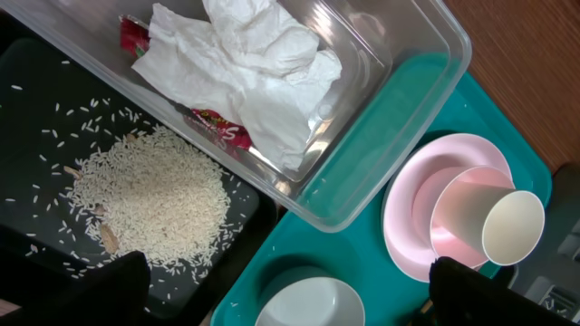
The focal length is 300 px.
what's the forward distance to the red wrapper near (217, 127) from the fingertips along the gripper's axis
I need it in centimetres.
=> ~17.3 centimeters
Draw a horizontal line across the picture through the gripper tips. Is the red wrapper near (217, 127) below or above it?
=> Above
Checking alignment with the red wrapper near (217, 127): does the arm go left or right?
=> Left
